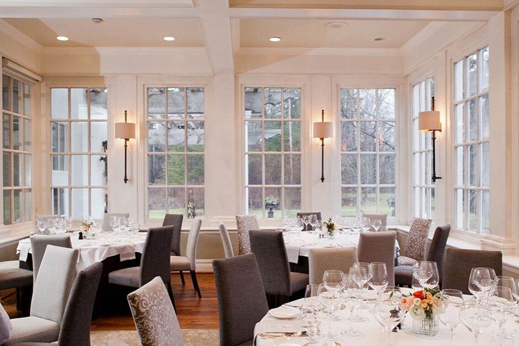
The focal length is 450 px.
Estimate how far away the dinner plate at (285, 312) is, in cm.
229.1
